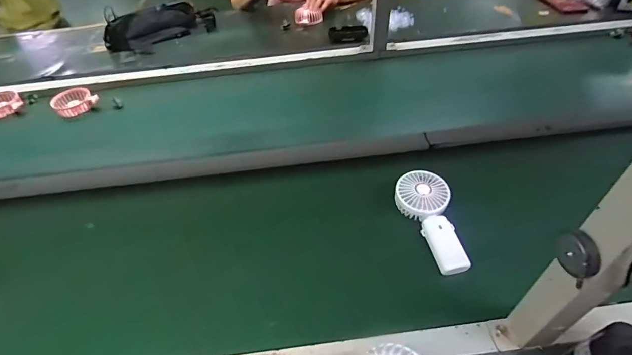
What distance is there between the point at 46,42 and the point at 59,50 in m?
0.072

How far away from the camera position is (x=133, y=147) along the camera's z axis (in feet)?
2.504

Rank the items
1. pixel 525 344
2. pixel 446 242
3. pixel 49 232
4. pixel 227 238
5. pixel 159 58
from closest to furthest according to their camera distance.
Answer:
pixel 525 344 → pixel 446 242 → pixel 49 232 → pixel 227 238 → pixel 159 58

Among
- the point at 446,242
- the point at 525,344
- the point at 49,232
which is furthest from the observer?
the point at 49,232

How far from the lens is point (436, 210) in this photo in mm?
600

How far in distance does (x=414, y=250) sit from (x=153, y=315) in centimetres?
52.9

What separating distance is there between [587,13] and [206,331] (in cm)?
120.3

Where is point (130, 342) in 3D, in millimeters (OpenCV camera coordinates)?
(-352, 313, 692)

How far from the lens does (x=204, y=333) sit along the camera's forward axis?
754mm

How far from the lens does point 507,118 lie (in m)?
1.165

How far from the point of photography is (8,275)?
1.975 feet

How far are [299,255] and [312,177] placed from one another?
0.170 meters

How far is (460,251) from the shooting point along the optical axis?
0.557 metres

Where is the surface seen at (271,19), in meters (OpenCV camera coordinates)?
(-0.156, -0.550, 1.273)

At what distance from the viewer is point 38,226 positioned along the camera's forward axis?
0.649 meters

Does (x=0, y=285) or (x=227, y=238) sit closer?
(x=0, y=285)

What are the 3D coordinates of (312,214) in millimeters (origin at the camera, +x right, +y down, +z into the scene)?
(-8, 79, 774)

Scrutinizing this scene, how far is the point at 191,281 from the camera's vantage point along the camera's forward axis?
766 mm

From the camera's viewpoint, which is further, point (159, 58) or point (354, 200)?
point (159, 58)

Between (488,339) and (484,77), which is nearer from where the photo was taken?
(488,339)

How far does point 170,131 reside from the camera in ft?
2.534

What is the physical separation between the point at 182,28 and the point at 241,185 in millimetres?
625

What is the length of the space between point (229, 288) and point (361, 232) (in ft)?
1.000
